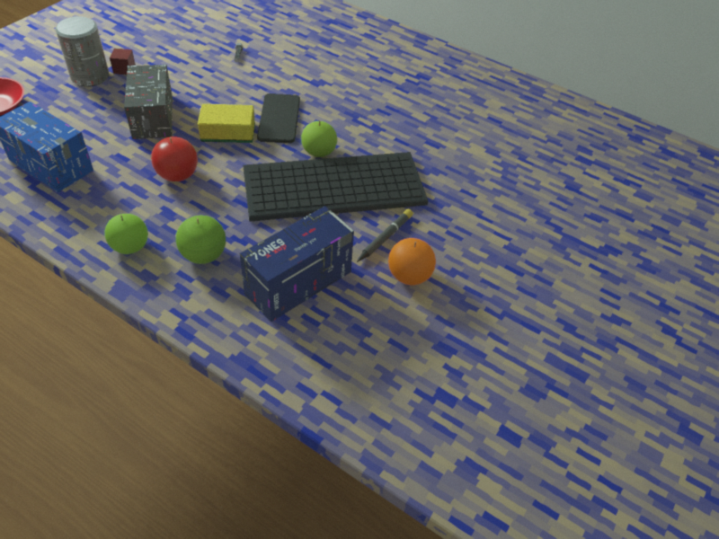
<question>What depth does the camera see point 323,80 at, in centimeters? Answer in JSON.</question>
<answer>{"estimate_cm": 136.2}</answer>
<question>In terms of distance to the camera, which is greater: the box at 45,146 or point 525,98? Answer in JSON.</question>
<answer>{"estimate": "point 525,98"}</answer>
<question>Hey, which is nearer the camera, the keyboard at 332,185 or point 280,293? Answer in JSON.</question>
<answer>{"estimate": "point 280,293"}</answer>
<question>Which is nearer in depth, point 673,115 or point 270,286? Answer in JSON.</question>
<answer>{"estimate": "point 270,286"}</answer>
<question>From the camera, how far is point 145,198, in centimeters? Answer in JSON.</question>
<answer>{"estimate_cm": 110.9}</answer>
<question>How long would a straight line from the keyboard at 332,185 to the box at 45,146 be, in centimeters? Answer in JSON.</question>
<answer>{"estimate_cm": 46.1}</answer>
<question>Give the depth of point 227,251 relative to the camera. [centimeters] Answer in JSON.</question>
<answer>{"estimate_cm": 104.1}</answer>
